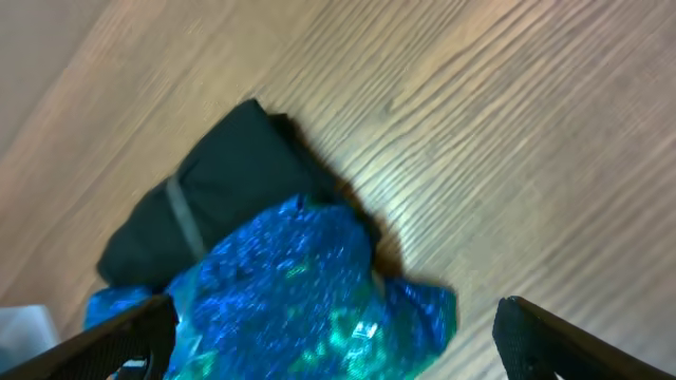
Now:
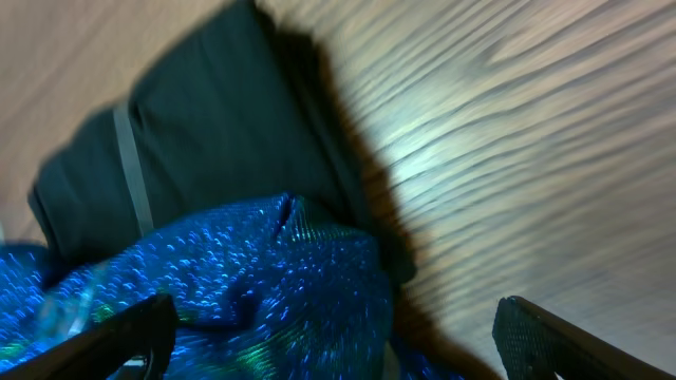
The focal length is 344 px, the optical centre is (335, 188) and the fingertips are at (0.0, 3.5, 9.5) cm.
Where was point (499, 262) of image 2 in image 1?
[425, 215]
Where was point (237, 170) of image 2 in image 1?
[262, 196]
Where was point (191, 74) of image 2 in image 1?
[222, 150]
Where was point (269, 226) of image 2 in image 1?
[289, 217]
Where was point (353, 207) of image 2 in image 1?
[335, 199]
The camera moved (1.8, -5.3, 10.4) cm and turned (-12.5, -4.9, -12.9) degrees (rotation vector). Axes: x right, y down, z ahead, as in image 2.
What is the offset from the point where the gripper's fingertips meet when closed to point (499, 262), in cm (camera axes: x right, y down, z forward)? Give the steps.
Match in image 1: (425, 215)
Lens distortion: small
With the camera's turn undone = (425, 215) rotated by (12.5, 4.9, 12.9) degrees = (457, 163)
Parallax in y = 163 - 262 = -99 px
Pixels from centre = 163 - 188 = -25 px
Depth = (focal length * move down - pixels from centre * move ahead) / parallax = (344 * (-5.3) - (-25) * 10.4) / (-99) = (-1823.2 - (-260)) / (-99) = -1563.2 / (-99) = 15.8 cm
Right of the camera = (x - centre x) * depth / focal length = (499 - 335) * 15.8 / 344 = 7.5 cm
Down from the camera = (y - centre y) * depth / focal length = (262 - 188) * 15.8 / 344 = 3.4 cm
Offset = (right, down, depth) - fingertips = (7.5, 3.4, 15.8) - (0.0, 3.5, 9.5) = (7.5, -0.1, 6.3) cm
Between the fingers? no
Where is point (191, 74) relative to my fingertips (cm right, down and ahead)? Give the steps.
Match in image 1: (222, 150)
Lens distortion: small
With the camera's turn undone = (222, 150) rotated by (12.5, 4.9, 12.9) degrees = (268, 51)
Parallax in x = 268 - 191 = 77 px
Pixels from centre = 268 - 335 = -67 px
Depth = (focal length * move right - pixels from centre * move ahead) / parallax = (344 * 1.8 - (-67) * 10.4) / 77 = (619.2 - (-696.8)) / 77 = 1316 / 77 = 17.1 cm
Right of the camera = (x - centre x) * depth / focal length = (191 - 335) * 17.1 / 344 = -7.2 cm
Down from the camera = (y - centre y) * depth / focal length = (74 - 188) * 17.1 / 344 = -5.7 cm
Offset = (right, down, depth) - fingertips = (-7.2, -5.7, 17.1) - (0.0, 3.5, 9.5) = (-7.2, -9.2, 7.6) cm
Between the fingers? no
